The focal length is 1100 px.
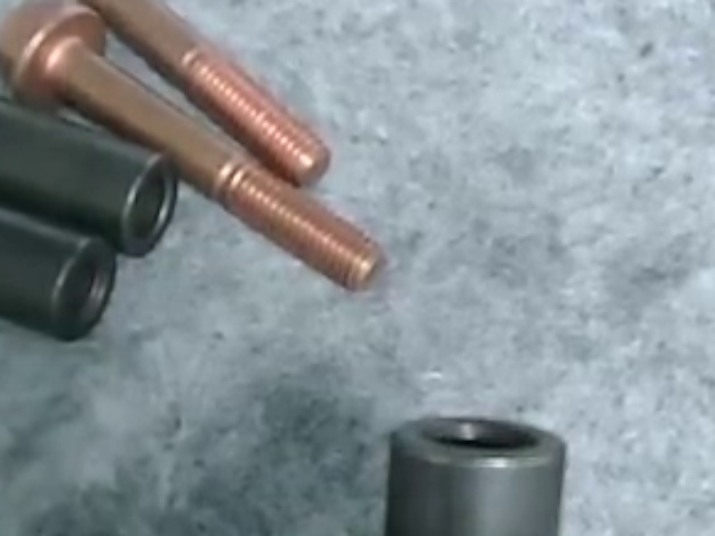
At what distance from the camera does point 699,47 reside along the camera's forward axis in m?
0.21

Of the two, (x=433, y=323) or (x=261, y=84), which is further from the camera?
(x=261, y=84)

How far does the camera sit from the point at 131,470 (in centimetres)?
17.0

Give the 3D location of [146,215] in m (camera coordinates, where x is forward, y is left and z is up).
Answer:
(0.183, 0.033, 0.008)

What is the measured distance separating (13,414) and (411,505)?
0.08 m

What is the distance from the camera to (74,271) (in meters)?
0.17

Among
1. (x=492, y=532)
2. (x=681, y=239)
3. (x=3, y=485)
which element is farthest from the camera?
(x=681, y=239)

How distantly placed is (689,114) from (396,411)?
0.08m

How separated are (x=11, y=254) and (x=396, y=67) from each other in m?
0.08

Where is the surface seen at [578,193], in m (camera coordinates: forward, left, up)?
(0.196, -0.039, 0.014)

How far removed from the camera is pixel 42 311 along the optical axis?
0.565 feet

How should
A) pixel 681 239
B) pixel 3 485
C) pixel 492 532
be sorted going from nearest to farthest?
1. pixel 492 532
2. pixel 3 485
3. pixel 681 239

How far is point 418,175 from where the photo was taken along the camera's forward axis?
0.648 ft

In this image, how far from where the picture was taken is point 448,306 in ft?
0.60

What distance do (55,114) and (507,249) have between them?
80mm

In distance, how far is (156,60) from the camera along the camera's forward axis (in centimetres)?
20.3

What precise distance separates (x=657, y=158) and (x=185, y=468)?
0.10 m

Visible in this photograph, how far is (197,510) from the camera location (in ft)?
0.55

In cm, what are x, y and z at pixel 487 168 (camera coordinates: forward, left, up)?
(19.9, -2.3, 1.8)

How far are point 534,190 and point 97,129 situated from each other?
2.85 inches

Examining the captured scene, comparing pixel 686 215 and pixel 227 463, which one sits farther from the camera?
pixel 686 215

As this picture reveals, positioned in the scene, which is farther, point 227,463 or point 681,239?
point 681,239

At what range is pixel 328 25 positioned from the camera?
0.706 ft
